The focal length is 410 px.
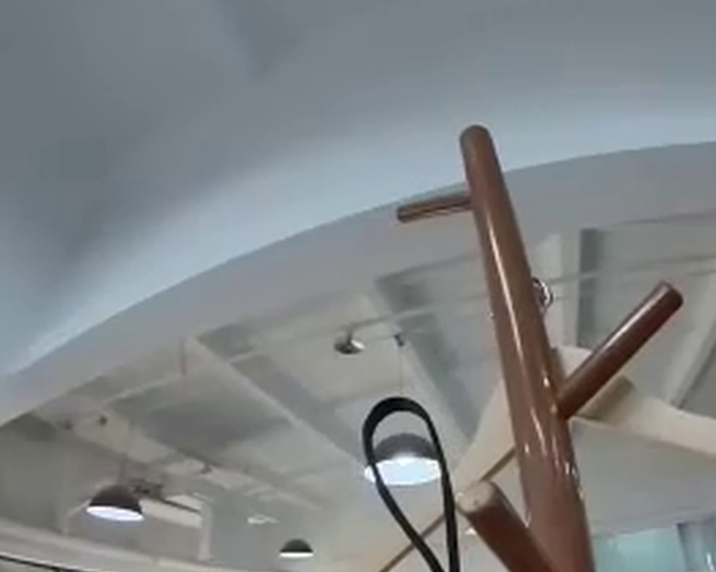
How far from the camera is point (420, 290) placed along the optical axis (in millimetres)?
3585

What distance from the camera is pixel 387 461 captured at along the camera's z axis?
2327mm

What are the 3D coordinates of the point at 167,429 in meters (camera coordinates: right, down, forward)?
(-2.454, 1.632, 4.911)

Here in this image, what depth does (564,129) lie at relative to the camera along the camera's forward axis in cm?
103.0

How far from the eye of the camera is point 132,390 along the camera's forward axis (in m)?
4.075

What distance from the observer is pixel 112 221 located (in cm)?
218.4

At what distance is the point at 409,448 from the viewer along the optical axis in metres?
2.356

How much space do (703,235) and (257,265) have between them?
3.505 metres

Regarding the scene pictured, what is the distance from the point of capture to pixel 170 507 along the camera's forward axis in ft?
13.985

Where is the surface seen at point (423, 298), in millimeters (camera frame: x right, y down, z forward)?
(561, 94, 3640)

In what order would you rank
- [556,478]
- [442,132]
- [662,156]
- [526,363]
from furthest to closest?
1. [442,132]
2. [662,156]
3. [526,363]
4. [556,478]

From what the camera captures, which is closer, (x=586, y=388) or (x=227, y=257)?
(x=586, y=388)

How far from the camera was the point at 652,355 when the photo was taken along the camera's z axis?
4.043m

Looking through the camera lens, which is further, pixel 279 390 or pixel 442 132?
pixel 279 390

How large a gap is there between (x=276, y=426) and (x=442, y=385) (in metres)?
2.144

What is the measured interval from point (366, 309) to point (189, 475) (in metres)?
3.903

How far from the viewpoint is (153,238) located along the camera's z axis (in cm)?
169.0

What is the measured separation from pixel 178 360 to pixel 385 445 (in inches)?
93.09

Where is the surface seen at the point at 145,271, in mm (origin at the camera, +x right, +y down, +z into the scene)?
(-756, -85, 1505)

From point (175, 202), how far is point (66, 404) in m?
3.883

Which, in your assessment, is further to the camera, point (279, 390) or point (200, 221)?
point (279, 390)

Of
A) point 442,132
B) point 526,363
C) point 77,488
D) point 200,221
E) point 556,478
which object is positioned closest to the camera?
point 556,478

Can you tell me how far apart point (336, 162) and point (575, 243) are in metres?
2.347
